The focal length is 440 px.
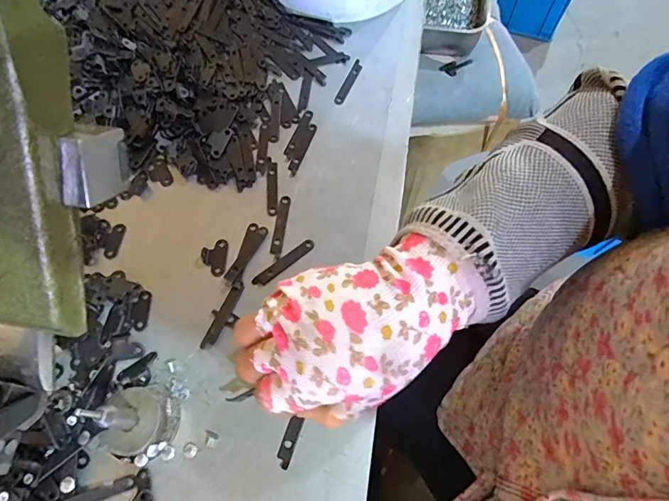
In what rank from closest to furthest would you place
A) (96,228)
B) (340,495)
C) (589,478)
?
(589,478), (340,495), (96,228)

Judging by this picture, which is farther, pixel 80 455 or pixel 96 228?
pixel 96 228

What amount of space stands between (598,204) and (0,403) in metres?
0.321

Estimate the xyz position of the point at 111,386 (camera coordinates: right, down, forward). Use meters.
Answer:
(-0.149, 0.091, 0.295)

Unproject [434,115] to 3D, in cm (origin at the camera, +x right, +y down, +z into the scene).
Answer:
(17.0, -22.8, 74.6)

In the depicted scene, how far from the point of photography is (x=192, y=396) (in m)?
0.293

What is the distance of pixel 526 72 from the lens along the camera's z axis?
757 mm

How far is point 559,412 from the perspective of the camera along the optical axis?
24.4 centimetres

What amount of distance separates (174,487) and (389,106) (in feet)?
1.102

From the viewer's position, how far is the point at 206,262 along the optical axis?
33.2 centimetres

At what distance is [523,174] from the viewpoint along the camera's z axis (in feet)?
0.879

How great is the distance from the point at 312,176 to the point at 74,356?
0.219 m

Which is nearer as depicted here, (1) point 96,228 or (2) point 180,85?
(1) point 96,228

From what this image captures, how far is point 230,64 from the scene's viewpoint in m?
0.410

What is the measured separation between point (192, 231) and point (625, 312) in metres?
0.290

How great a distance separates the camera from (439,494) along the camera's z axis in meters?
0.454

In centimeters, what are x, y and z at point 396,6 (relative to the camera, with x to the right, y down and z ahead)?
(6.2, -24.6, 44.6)

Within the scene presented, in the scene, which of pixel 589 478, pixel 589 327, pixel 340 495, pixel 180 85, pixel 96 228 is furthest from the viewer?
pixel 180 85

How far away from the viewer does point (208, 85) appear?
0.395 metres

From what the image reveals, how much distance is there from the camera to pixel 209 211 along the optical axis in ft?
1.159

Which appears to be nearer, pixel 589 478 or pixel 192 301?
pixel 589 478

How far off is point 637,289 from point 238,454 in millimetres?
244

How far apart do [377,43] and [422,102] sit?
33.0 centimetres
